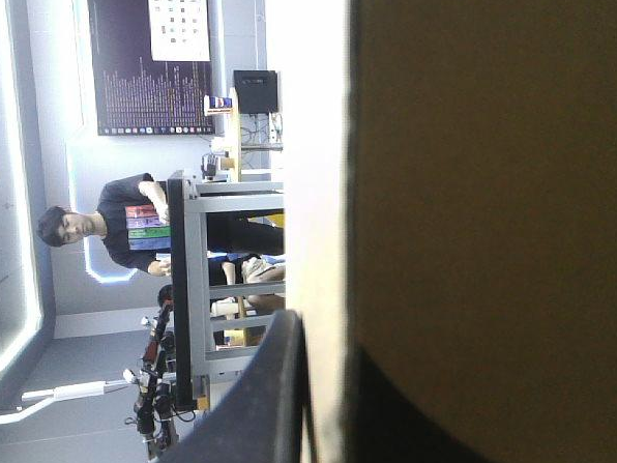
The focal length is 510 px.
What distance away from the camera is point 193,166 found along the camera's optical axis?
18.508 feet

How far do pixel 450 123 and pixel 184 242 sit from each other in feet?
6.56

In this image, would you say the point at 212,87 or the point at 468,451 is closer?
the point at 468,451

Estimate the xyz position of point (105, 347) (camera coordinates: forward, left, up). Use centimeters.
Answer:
(529.7, 207.5, -118.2)

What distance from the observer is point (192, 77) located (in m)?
5.42

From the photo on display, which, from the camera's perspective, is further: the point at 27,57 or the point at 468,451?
the point at 27,57

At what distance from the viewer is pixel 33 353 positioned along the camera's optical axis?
5121mm

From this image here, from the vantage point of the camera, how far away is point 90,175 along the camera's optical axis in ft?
17.61

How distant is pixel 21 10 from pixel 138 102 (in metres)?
1.33

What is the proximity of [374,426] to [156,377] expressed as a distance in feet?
7.97

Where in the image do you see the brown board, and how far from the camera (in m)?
[495,196], 0.076 m

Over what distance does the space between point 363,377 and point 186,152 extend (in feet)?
18.80

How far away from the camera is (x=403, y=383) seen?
0.08m

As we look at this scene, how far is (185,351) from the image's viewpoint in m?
2.09

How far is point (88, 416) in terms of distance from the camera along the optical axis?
13.789 feet

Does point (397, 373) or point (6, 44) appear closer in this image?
point (397, 373)

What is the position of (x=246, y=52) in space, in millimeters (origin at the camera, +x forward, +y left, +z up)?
(5561, 676, 1970)

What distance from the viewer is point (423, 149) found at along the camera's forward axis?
0.247 feet
